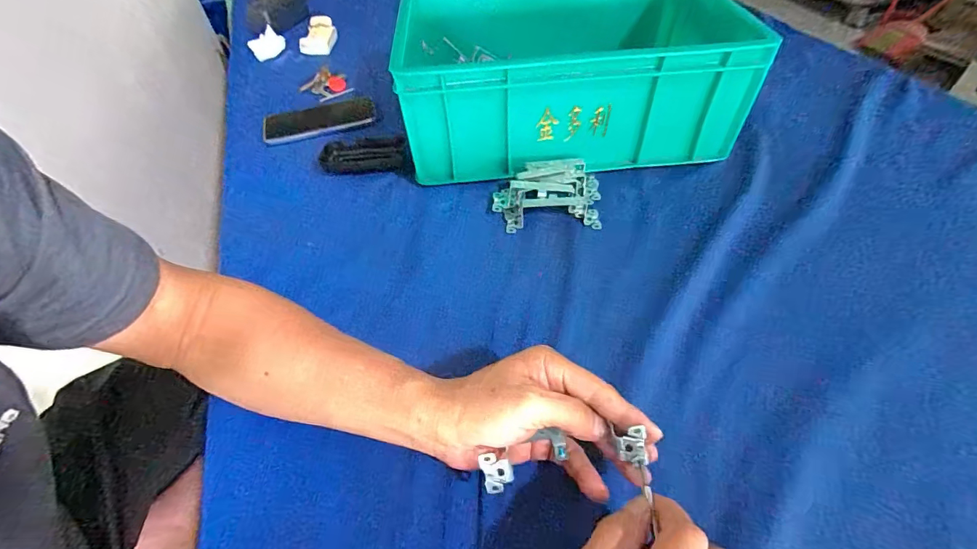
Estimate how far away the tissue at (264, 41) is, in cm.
83.2
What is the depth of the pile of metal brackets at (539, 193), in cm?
49.9
